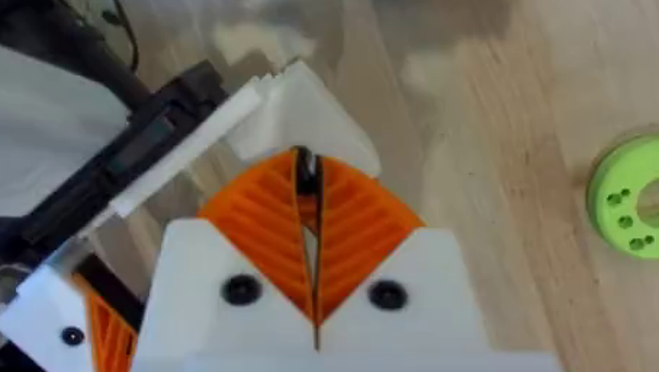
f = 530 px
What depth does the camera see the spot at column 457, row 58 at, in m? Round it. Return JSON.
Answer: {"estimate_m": 0.37}
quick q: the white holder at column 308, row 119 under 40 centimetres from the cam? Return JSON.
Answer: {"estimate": true}
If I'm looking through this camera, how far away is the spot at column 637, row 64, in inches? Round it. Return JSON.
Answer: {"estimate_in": 14}
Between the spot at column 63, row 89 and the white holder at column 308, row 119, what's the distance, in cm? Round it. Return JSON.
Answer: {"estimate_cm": 9}
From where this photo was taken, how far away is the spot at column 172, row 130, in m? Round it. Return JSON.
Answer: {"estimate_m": 0.19}
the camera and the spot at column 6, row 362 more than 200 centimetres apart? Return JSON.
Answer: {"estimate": false}
